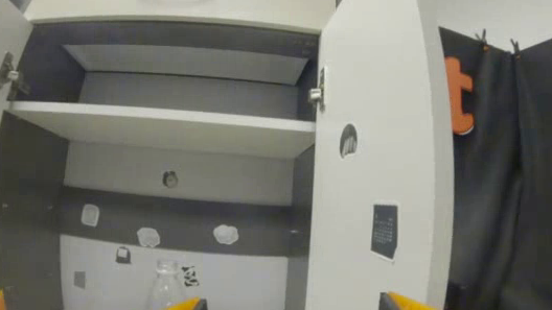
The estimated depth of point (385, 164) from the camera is 8.9 in.
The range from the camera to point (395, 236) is 7.8 in.
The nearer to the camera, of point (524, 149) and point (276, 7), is point (276, 7).
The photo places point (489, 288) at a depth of 30.5 in.
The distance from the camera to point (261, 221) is 23.9 in.
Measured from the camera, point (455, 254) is 30.7 in away.
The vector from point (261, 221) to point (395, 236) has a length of 16.9 in.
